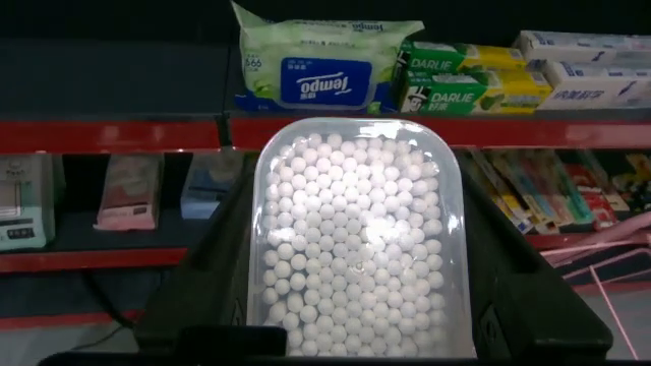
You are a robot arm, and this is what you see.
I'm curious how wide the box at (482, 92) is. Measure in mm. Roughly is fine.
50 mm
